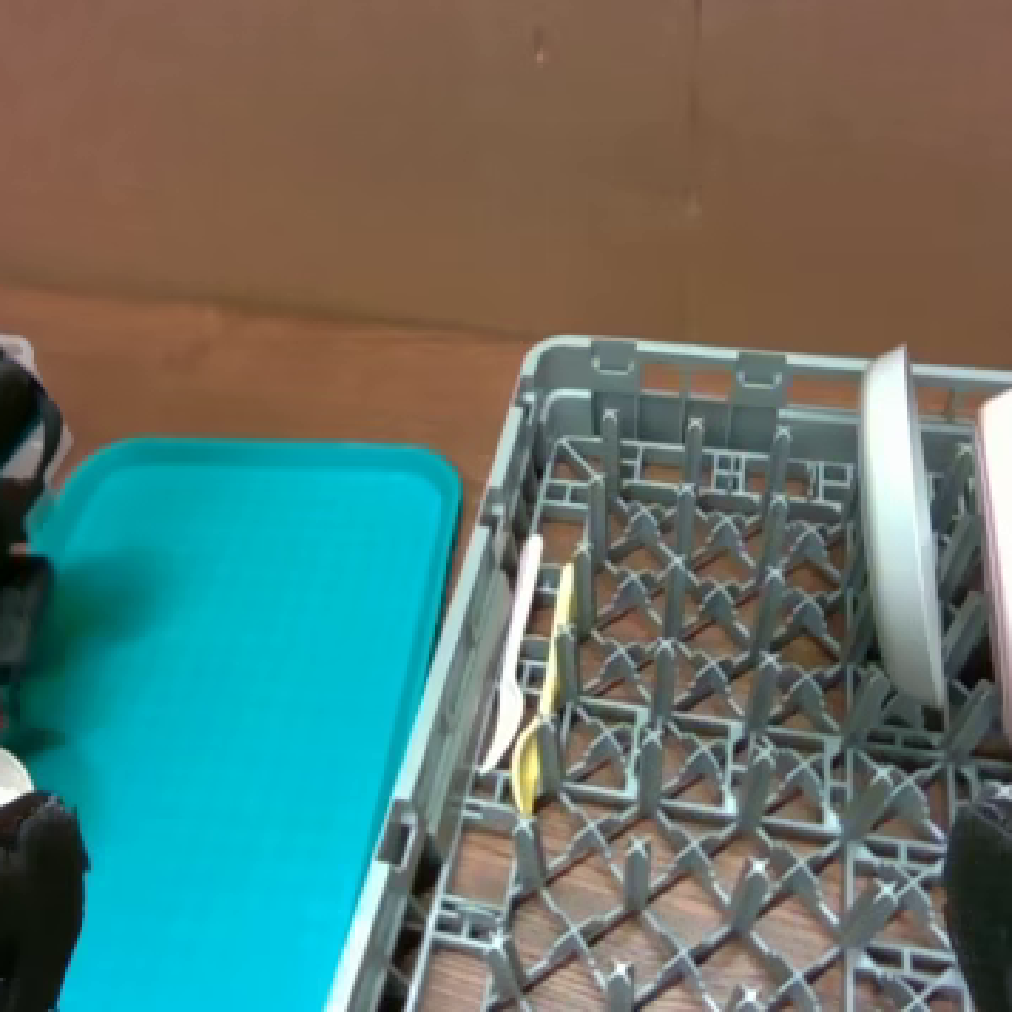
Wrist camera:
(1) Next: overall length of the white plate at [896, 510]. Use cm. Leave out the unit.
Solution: 15.8
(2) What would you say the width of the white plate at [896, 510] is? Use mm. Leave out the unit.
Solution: 28
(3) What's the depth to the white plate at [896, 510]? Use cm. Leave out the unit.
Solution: 39.1
